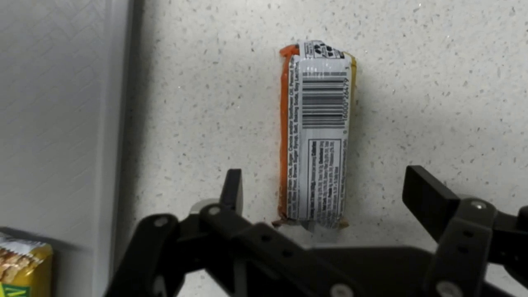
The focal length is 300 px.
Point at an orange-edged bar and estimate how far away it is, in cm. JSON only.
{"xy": [318, 136], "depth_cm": 17.4}
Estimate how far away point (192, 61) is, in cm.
18.9
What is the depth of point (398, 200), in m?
0.212
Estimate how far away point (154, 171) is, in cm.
20.4
